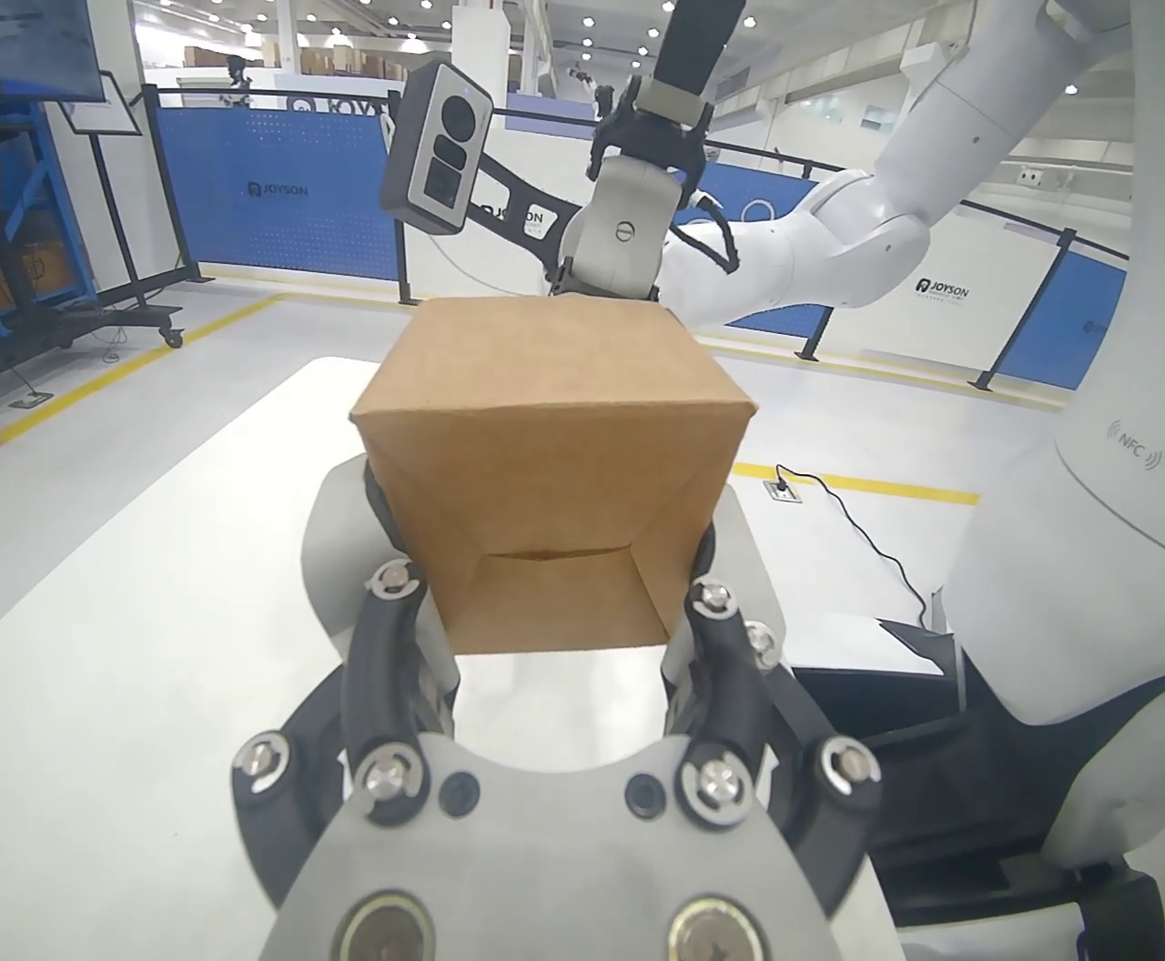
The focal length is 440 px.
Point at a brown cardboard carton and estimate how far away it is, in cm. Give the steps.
Location: (546, 438)
Edges: (377, 479), (730, 469)
Apparent size = sqrt((730 - 377)^2 + (479 - 469)^2) = 353 px
Real size ≈ 7.8 cm
Distance = focal length * real size / apparent size = 440 * 7.8 / 353 = 9.7 cm
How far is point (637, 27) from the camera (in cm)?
424.6
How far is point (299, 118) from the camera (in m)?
2.403
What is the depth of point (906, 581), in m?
1.365
